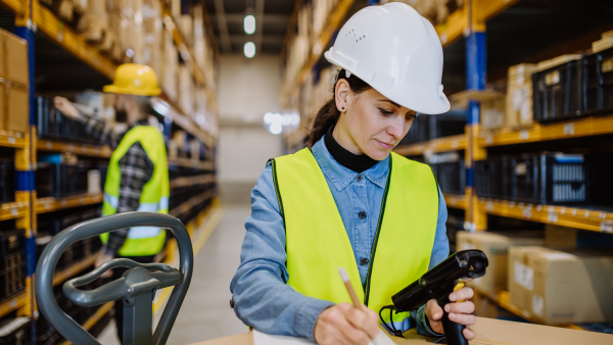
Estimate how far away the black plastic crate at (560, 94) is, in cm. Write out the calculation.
Edges: (558, 64), (558, 120)
Physical size ≈ 29.9 cm
Size in pixels = 120 − 64 = 56 px
Focal length ≈ 380 px
Depth = focal length × physical size / size in pixels = 380 × 29.9 / 56 = 202.9 cm
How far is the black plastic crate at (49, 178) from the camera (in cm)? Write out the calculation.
Edges: (49, 163), (49, 196)
Physical size ≈ 24.3 cm
Size in pixels = 196 − 163 = 33 px
Depth = focal length × physical size / size in pixels = 380 × 24.3 / 33 = 279.8 cm
